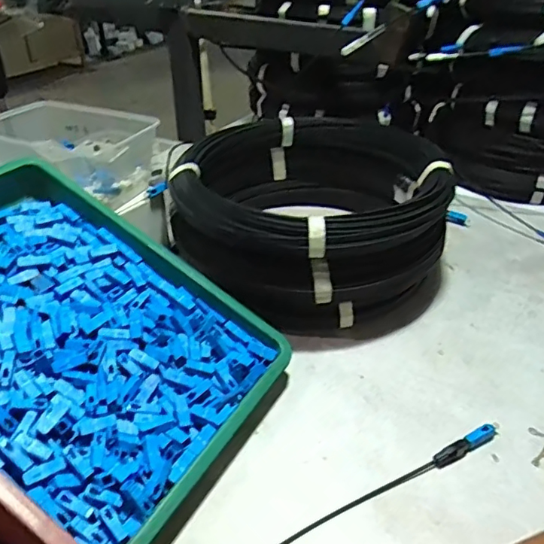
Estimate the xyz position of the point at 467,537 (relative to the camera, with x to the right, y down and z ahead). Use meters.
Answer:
(0.129, 0.175, 0.342)

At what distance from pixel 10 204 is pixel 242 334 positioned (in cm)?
25.1

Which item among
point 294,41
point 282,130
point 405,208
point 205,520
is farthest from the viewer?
point 294,41

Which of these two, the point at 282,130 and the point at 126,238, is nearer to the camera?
the point at 126,238

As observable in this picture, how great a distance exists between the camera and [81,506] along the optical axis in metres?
0.33

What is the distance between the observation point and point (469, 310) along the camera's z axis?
540mm

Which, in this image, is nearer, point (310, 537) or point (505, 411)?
point (310, 537)

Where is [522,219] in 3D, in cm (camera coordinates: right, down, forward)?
(32.3, -6.8, 67.3)

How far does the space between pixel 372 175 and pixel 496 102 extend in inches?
7.90

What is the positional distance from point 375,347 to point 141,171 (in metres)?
0.32

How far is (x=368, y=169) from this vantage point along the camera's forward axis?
0.64 metres

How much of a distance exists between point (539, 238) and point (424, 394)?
0.31 meters

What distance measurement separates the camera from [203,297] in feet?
1.54

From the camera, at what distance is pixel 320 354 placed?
48.7 centimetres

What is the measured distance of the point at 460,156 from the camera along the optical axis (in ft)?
2.39

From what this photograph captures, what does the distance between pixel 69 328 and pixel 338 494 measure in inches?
9.48

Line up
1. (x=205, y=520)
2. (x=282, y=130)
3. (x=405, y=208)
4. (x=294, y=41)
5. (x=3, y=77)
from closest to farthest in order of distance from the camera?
(x=205, y=520)
(x=405, y=208)
(x=282, y=130)
(x=294, y=41)
(x=3, y=77)

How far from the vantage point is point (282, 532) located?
0.36 m

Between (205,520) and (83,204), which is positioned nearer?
(205,520)

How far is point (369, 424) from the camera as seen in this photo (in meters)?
0.42

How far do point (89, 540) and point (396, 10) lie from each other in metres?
0.64

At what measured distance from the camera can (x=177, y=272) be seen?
472 millimetres

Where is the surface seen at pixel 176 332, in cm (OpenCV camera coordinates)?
(-8.2, 5.2, 44.8)
